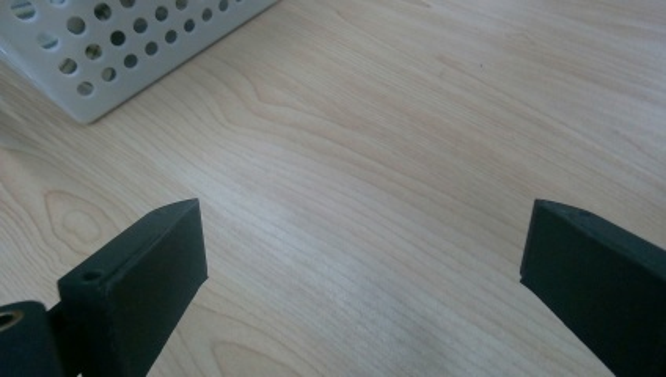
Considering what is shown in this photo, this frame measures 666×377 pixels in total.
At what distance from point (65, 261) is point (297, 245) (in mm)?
111

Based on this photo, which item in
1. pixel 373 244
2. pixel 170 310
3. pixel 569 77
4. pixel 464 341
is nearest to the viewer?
pixel 170 310

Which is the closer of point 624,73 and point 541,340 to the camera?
point 541,340

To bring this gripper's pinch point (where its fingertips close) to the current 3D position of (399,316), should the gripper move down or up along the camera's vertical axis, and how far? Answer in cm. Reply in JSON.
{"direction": "down", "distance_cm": 4.7}

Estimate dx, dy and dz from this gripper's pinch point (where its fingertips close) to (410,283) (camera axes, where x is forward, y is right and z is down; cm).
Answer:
(4.4, 2.7, 3.5)

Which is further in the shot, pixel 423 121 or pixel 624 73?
pixel 624 73

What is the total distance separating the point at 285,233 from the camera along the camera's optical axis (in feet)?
0.554

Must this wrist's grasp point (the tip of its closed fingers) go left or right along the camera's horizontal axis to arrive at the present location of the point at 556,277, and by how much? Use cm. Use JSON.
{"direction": "right", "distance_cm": 4.4}

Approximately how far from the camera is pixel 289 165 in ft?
0.623

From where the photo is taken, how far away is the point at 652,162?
192mm

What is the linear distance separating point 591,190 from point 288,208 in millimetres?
163

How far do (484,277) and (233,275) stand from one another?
0.117 m

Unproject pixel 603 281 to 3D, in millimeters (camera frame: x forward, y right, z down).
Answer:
(68, 55, 19)

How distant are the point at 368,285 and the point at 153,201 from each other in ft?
0.389

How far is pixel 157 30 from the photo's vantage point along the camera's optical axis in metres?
0.204

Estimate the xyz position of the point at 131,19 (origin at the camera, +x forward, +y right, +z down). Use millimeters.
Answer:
(187, -111, -94)

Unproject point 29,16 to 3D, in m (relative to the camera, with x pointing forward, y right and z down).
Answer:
(0.152, -0.136, -0.078)

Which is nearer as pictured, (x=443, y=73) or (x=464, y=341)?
(x=464, y=341)

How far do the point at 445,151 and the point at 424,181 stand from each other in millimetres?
25

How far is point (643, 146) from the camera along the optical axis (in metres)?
0.198

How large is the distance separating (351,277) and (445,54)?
0.577ft

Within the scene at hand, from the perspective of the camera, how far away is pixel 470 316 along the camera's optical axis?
0.149 metres

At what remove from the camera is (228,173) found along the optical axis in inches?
7.38

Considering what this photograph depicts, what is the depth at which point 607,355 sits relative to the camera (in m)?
0.068

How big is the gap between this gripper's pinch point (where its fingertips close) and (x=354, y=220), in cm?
6.1

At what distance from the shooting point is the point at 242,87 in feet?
0.732

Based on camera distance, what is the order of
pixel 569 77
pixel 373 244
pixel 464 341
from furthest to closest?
pixel 569 77 > pixel 373 244 > pixel 464 341
